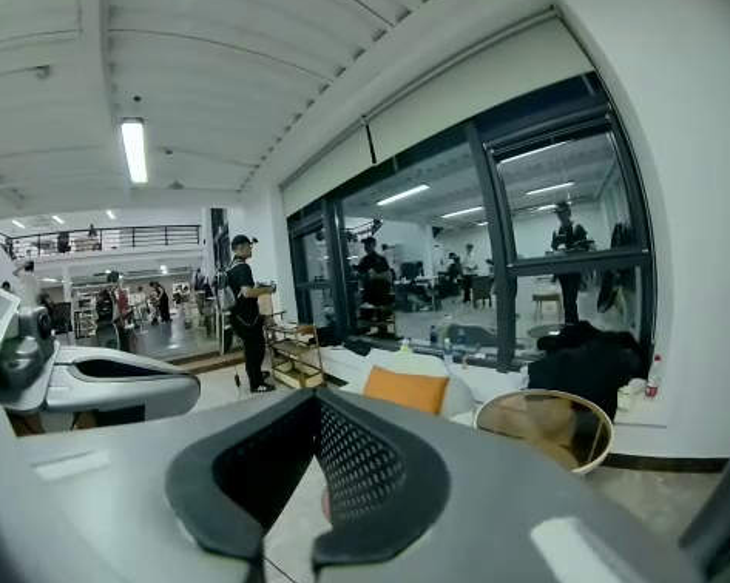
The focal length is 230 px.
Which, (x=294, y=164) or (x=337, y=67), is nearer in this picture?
(x=337, y=67)

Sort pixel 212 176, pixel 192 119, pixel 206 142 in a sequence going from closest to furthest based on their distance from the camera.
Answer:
pixel 192 119, pixel 206 142, pixel 212 176

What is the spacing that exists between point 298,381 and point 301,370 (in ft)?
1.62

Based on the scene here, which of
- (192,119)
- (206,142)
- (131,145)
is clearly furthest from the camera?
(206,142)

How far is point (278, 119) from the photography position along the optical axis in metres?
1.99

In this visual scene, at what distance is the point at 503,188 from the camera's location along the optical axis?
4.534 feet

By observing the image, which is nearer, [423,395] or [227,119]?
[423,395]

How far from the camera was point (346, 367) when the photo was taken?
219.3 centimetres

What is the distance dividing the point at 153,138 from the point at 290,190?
1.80 metres

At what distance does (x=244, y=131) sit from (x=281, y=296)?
212.9cm

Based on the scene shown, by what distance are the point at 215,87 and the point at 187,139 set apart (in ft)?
2.79

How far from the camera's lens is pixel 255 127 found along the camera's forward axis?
6.582 feet

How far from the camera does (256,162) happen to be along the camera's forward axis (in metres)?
2.75

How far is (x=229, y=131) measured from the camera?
6.356 feet

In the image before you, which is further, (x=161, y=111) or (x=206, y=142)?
(x=206, y=142)

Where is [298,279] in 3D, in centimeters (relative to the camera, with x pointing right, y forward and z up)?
(-93.7, 321.5, 16.4)

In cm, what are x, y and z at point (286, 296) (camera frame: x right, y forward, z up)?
(-108.8, 311.8, -7.9)

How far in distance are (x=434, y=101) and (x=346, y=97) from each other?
2.485ft

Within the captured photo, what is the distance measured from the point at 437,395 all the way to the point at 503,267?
2.836 ft

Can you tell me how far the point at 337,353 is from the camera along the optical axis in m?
2.33

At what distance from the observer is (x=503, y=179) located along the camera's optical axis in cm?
139.3

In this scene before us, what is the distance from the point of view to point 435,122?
146.6 cm

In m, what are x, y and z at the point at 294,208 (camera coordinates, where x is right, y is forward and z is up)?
(-0.919, 2.889, 1.104)
